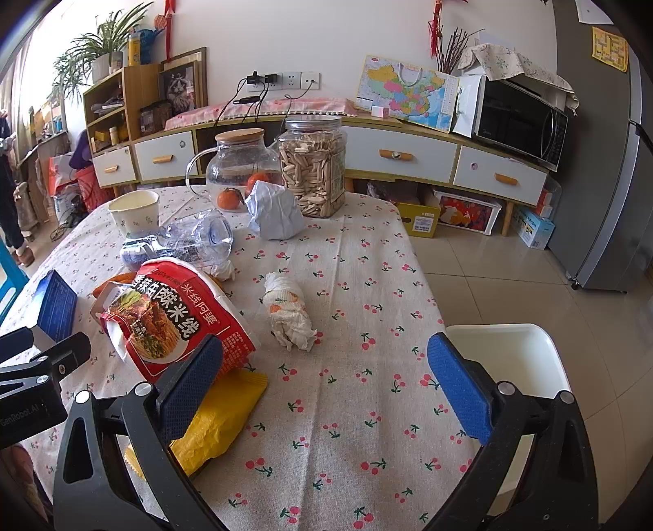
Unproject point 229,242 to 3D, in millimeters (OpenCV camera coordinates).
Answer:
(-102, -26, 251)

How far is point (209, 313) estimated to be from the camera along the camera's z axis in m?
0.164

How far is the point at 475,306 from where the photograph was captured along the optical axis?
2.175 feet

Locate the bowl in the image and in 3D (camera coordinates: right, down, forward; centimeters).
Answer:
[180,323], at (-10.0, 3.8, 14.8)

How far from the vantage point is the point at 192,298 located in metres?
0.163

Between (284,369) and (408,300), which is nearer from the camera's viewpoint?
(284,369)

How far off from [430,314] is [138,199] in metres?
0.404

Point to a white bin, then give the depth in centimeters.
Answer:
(510,360), 30.8 centimeters

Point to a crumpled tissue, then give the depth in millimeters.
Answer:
(288, 315), 204 millimeters

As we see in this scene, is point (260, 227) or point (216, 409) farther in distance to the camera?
point (260, 227)

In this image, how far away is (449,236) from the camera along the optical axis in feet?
3.133

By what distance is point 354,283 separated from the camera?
0.272 metres

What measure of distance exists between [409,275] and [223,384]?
234mm

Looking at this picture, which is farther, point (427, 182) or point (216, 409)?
point (427, 182)

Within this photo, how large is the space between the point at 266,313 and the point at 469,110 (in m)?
0.946

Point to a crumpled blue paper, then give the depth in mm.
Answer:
[274, 208], 302 mm

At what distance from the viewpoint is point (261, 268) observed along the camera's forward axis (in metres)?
0.288

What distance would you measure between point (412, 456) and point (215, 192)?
438 millimetres

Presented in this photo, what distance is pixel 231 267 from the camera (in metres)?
0.265

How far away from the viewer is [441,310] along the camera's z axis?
651mm

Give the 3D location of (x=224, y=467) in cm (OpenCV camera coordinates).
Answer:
(-7.0, 13.8, 12.2)
